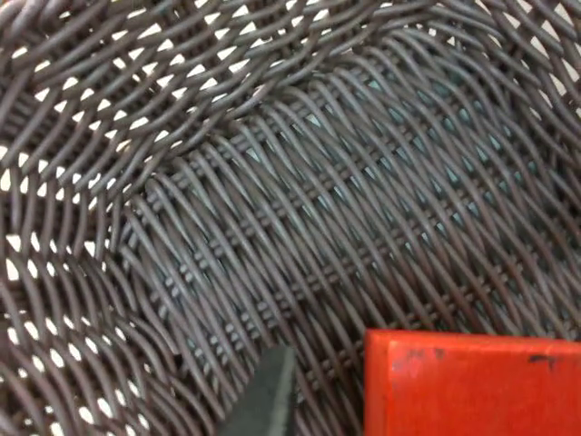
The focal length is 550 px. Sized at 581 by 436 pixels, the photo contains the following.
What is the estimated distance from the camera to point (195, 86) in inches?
6.53

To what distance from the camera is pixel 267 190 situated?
17.4cm

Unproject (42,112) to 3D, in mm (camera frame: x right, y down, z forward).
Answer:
(-65, -32, 147)

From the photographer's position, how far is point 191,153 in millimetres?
176

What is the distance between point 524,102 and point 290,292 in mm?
92

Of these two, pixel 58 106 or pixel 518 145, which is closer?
pixel 58 106

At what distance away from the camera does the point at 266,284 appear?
0.555ft

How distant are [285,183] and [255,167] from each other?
0.035ft

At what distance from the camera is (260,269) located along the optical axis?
6.64 inches

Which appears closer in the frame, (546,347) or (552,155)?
(546,347)

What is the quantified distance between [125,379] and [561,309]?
124mm

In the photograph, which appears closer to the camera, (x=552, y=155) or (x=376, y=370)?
(x=376, y=370)

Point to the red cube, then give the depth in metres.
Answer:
(472, 384), 0.111 metres

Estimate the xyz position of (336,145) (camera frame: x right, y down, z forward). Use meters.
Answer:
(0.015, -0.027, 0.173)

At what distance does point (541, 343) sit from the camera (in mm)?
113

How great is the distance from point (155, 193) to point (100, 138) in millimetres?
23

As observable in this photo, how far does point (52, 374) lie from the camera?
0.428ft

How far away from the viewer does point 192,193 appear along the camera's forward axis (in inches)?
6.88
